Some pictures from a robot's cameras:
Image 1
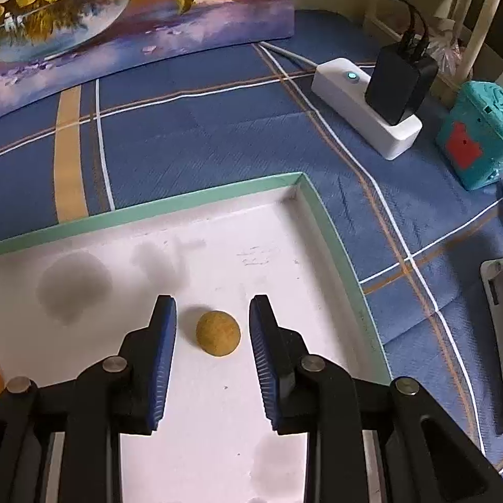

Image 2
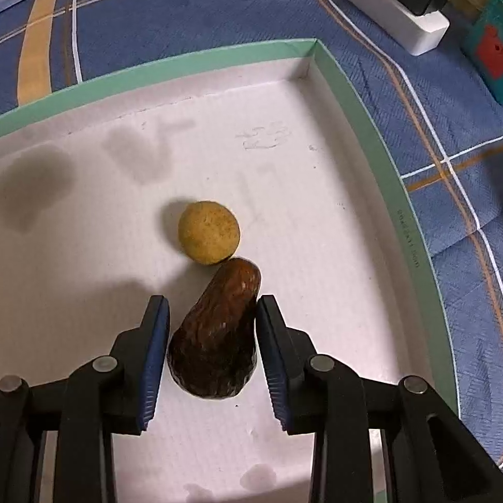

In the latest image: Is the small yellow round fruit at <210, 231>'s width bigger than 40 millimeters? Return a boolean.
False

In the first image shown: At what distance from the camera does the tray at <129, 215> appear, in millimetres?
205 millimeters, roughly.

